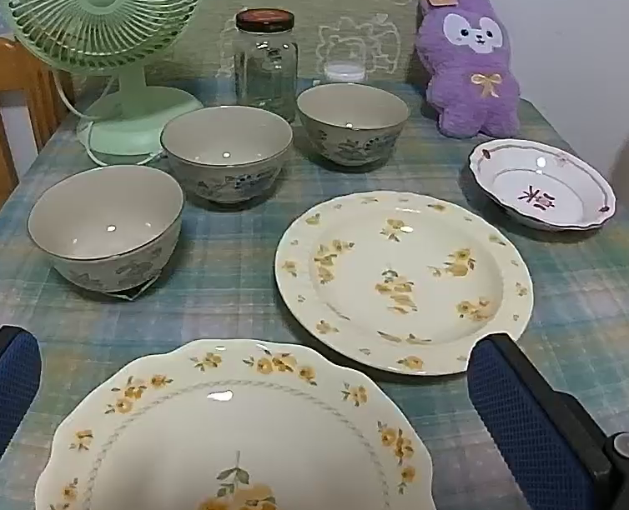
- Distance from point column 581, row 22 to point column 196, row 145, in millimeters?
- 661 millimeters
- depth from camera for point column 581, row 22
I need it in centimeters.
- 70.6 centimeters
